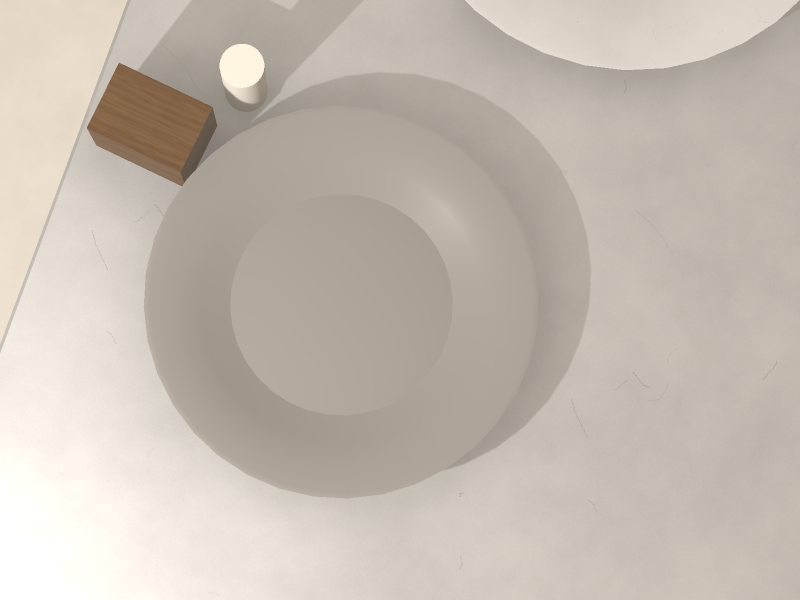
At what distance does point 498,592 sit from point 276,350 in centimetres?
17.4

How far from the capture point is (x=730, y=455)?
134.6cm

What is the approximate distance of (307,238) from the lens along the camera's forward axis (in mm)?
1348

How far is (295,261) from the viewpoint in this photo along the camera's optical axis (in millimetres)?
1346

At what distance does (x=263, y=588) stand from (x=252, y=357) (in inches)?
4.82

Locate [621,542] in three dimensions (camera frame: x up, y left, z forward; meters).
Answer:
(-0.129, -0.118, 1.339)

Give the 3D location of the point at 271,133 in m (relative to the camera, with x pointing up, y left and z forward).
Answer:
(0.088, 0.068, 1.336)

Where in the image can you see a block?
(152, 125)

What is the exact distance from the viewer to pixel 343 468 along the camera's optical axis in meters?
1.322

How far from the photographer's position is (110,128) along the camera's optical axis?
1.299 metres

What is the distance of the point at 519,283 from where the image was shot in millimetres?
1332

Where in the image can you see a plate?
[341, 301]

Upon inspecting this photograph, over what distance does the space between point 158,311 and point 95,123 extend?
10.5 cm

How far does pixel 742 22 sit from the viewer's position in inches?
53.33

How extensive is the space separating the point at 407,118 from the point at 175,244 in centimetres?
14.0

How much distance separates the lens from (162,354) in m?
1.321
